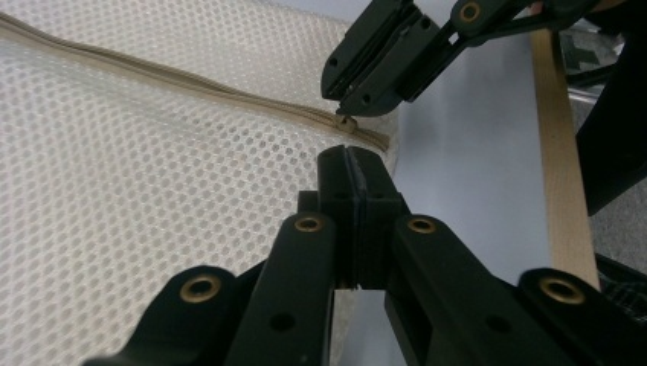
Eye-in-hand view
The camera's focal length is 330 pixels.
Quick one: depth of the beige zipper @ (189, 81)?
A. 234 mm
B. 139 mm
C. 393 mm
B
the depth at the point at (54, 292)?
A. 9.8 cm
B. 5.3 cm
A
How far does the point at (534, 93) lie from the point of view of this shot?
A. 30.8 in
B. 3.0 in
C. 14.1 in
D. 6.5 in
D
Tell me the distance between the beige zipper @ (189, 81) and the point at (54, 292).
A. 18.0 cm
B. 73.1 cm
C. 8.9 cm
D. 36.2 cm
C
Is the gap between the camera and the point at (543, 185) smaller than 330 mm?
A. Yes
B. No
A
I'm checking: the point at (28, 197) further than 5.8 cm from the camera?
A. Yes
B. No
A
